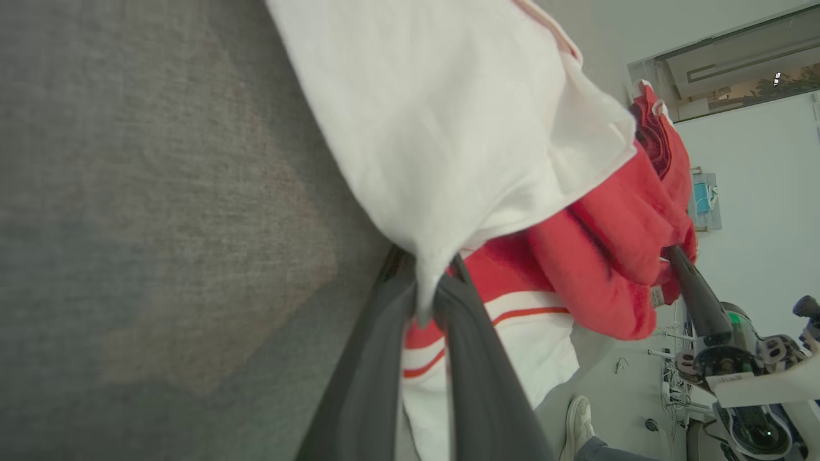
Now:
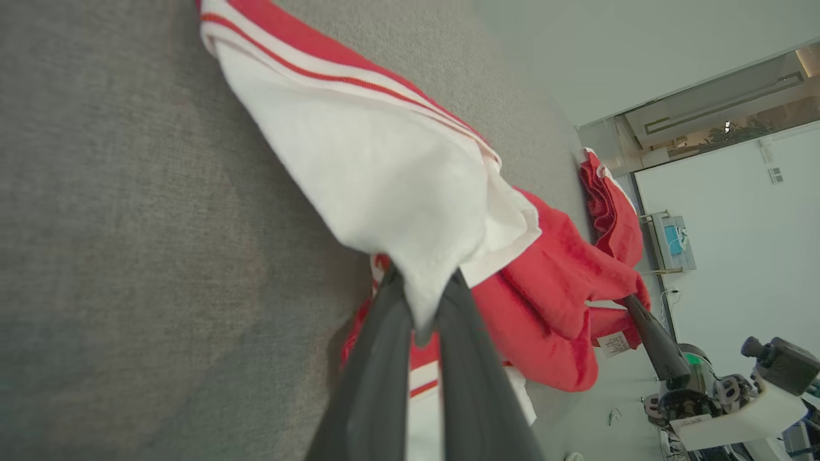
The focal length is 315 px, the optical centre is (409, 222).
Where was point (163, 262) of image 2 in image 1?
[125, 148]
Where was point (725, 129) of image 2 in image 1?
[775, 81]
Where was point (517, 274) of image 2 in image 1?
[592, 207]
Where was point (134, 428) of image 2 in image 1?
[98, 376]
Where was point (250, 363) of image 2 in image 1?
[258, 296]
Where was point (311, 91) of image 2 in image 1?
out of view
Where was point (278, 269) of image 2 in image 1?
[292, 175]
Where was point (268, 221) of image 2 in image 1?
[277, 107]
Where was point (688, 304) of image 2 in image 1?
[707, 264]
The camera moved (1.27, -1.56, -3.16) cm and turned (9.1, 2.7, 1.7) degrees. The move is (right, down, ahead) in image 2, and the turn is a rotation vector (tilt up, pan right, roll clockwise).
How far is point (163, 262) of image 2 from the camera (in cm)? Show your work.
In image 1: (125, 148)
Lens distortion: too large to triangulate
Depth ≈ 9.1 cm
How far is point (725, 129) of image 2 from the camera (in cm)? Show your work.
In image 1: (775, 81)
Lens distortion: too large to triangulate
Depth ≈ 335.8 cm
